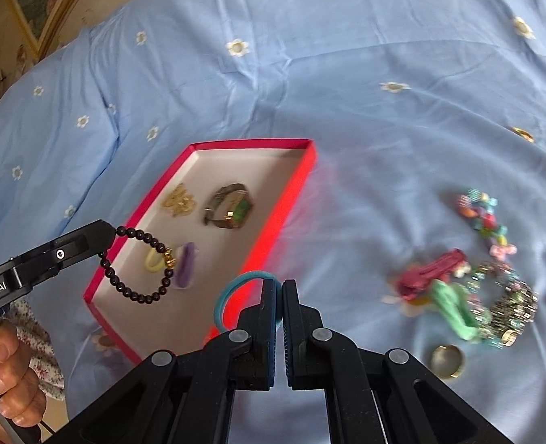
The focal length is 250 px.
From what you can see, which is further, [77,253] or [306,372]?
[77,253]

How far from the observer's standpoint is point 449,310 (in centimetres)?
10.8

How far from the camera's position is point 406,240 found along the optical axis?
0.591 ft

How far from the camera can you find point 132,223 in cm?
30.7

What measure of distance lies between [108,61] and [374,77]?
802 mm

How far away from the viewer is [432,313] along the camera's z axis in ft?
0.445

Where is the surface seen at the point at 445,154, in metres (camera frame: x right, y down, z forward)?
(0.176, -0.069, 0.202)

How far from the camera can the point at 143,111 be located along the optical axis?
2.013ft

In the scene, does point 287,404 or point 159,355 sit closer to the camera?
point 159,355

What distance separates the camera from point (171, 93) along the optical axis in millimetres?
542

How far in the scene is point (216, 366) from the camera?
0.062 m

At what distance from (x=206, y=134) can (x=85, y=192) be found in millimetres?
462

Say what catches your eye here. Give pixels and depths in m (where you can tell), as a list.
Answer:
- teal hair tie [230,292]
- dark bead bracelet [137,264]
- red tray [295,187]: 0.245 m

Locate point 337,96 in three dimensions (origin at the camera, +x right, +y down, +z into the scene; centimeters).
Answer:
(10.0, -19.4, 34.2)

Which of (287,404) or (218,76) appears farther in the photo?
(218,76)

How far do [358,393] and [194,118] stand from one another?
589 millimetres

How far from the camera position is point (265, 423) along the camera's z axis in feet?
0.403

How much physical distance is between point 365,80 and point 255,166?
0.241 metres
